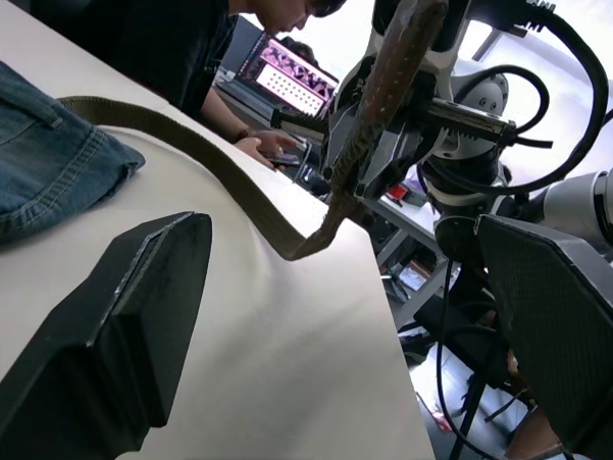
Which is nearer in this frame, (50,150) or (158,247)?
(158,247)

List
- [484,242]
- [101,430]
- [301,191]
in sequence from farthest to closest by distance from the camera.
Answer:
[301,191], [484,242], [101,430]

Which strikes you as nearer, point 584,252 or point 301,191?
point 584,252

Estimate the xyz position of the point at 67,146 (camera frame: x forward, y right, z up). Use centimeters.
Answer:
(33.7, -20.1, 7.0)

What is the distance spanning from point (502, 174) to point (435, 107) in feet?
0.658

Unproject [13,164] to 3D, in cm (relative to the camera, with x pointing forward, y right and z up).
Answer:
(28.9, -21.2, 4.7)

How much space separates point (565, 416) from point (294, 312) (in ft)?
0.985

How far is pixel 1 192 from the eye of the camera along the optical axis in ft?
0.846

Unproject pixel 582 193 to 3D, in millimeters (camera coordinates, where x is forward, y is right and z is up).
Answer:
(319, 224, 30)

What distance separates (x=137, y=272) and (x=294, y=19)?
3.173 feet

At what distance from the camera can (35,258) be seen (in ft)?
0.815

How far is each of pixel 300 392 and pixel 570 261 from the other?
243 mm

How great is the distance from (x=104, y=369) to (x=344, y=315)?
1.188 feet

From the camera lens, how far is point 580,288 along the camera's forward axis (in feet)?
0.213

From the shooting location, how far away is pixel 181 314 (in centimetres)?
8.0

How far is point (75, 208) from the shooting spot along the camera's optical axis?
0.296 metres

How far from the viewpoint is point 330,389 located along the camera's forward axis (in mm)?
302

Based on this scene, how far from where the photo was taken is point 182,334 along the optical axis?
0.265ft

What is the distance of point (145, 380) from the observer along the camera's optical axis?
0.066 m

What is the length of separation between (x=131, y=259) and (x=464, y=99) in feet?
0.946

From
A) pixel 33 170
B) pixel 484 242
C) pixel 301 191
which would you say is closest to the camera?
pixel 484 242

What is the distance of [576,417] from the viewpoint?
0.218 feet
